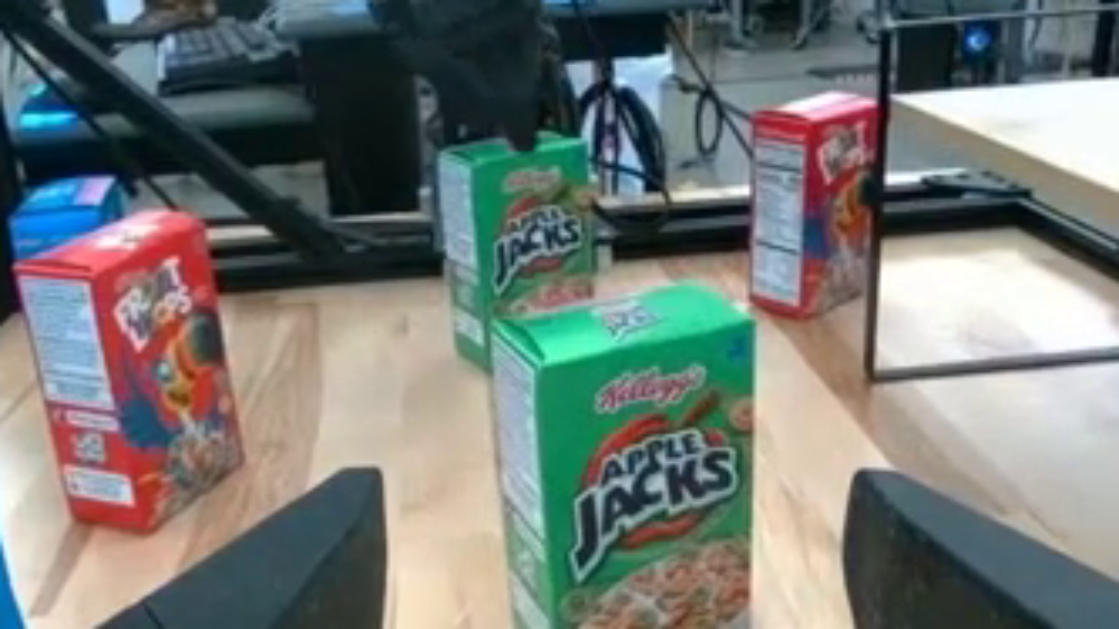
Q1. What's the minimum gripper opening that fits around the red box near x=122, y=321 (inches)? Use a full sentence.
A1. From the image, the width of the red box near x=122, y=321 is estimated at 3.0 inches.

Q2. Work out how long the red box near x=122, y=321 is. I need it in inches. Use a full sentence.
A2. Taking its longest dimension, the red box near x=122, y=321 measures about 4.9 inches.

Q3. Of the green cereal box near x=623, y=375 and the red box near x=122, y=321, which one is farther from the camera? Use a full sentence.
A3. When the red box near x=122, y=321 and the green cereal box near x=623, y=375 are compared by camera distance, the farther is the red box.

